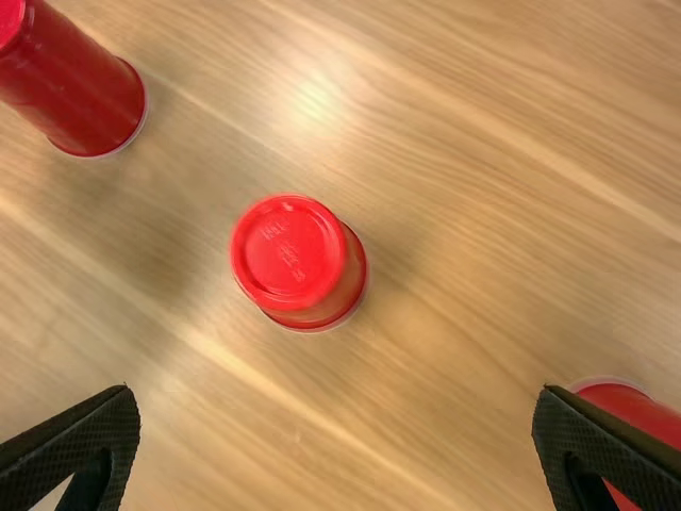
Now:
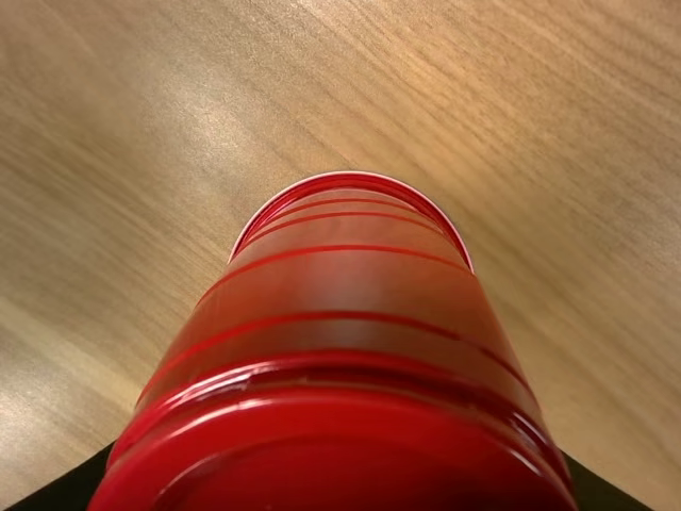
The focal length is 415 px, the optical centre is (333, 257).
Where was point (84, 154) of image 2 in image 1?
[179, 215]
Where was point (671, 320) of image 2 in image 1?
[455, 269]
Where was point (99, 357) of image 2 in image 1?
[176, 314]
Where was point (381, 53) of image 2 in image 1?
[307, 166]
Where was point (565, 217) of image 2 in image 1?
[395, 225]
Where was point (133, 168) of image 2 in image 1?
[201, 220]
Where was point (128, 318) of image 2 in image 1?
[193, 292]
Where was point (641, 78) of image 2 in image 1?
[413, 167]
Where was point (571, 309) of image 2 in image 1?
[407, 267]
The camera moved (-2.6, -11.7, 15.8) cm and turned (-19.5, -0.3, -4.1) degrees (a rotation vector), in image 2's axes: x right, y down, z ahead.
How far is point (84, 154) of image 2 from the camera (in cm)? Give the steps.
Same point in image 1: (179, 215)
Lens distortion: small
Without the rotation = (179, 215) rotated by (19.5, 0.3, 4.1) degrees = (175, 49)
Disparity in y = 49 - 154 = -105 px
Pixels from centre = 49 - 257 = -208 px
Depth = (focal length · move down - pixels from centre · move ahead) / disparity = (415 · (-11.7) - (-208) · 15.8) / (-105) = (-4855.5 - (-3286.4)) / (-105) = -1569.1 / (-105) = 14.9 cm
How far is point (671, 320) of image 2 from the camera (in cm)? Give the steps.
Same point in image 1: (455, 269)
Lens distortion: small
Without the rotation = (455, 269) rotated by (19.5, 0.3, 4.1) degrees = (467, 133)
Disparity in x = 467 - 671 = -204 px
Pixels from centre = 467 - 333 = 134 px
Depth = (focal length · move right - pixels from centre · move ahead) / disparity = (415 · (-2.6) - 134 · 15.8) / (-204) = (-1079 - 2117.2) / (-204) = -3196.2 / (-204) = 15.7 cm
